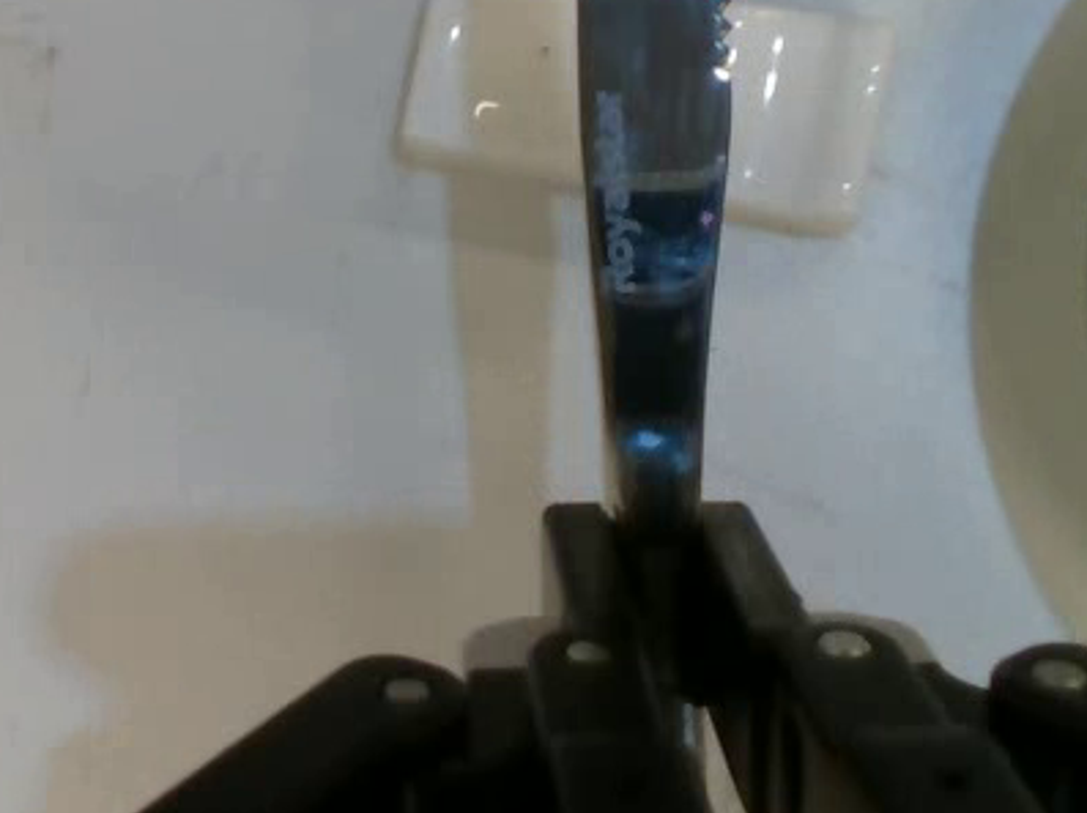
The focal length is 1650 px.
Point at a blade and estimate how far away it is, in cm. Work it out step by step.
Location: (655, 61)
Edges: (581, 90), (726, 90)
Size in the image = 726 - 581 = 145 px
True size ≈ 1.3 cm
Depth = focal length × true size / size in the image = 1650 × 1.3 / 145 = 14.8 cm
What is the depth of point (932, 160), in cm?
26.6
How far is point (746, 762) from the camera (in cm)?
15.2
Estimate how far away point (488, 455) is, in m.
0.28
